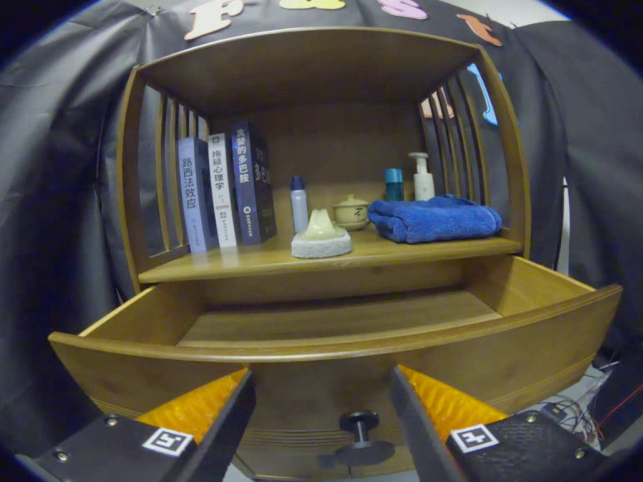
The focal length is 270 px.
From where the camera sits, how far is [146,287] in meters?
0.32

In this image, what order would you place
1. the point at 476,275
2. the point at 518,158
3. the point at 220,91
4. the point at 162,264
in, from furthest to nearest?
the point at 220,91
the point at 476,275
the point at 162,264
the point at 518,158

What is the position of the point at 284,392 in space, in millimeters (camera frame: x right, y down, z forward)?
(-22, 100, 133)

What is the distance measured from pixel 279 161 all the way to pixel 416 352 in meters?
0.61

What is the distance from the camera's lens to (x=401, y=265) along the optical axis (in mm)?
469

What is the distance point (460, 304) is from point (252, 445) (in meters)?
0.39

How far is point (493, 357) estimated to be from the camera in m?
0.13

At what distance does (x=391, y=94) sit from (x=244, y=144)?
15.01 inches

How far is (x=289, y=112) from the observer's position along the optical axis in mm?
624

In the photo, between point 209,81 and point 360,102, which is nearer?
point 209,81

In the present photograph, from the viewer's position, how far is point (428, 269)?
1.551 ft

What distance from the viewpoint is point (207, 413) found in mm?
82

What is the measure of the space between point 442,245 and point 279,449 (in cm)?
32.6

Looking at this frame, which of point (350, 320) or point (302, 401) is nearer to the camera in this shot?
point (302, 401)

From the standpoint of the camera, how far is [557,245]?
2.670 feet

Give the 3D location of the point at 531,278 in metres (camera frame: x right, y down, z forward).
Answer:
(0.271, 0.046, 0.271)

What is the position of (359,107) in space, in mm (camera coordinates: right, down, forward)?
(95, -403, 625)

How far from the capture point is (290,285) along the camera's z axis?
0.47m

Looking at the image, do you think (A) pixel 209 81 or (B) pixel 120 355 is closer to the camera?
(B) pixel 120 355

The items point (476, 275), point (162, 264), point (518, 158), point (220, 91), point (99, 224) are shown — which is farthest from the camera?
point (99, 224)

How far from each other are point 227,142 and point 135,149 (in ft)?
0.70

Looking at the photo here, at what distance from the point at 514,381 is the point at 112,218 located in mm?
875

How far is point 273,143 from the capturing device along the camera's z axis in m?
0.64
